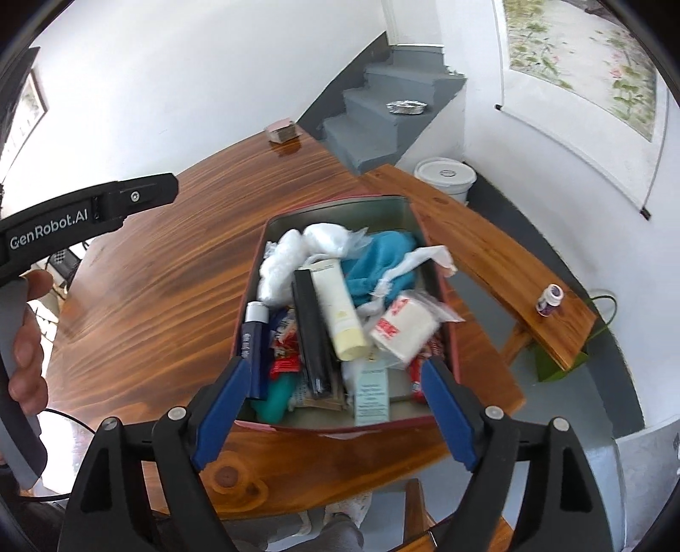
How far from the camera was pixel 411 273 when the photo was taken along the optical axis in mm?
216

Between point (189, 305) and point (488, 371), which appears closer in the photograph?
point (488, 371)

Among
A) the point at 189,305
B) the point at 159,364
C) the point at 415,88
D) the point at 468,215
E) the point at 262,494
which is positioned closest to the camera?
the point at 262,494

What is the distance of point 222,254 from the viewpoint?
15.07 inches

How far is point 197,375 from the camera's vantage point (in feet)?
0.868

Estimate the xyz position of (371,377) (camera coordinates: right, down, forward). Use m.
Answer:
(0.027, 0.064, 0.183)

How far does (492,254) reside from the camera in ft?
2.102

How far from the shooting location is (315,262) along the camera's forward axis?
0.774ft

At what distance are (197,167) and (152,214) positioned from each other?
0.235 m

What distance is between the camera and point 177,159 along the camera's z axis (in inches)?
63.72

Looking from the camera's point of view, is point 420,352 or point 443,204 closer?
point 420,352

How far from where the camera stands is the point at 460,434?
2.64 inches

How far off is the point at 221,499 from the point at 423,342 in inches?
9.32

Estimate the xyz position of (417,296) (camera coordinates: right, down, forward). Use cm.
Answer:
(6.3, 0.5, 19.4)

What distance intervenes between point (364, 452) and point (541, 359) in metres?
0.996

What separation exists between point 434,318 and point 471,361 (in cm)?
8.3

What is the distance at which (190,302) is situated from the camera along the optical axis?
1.108ft
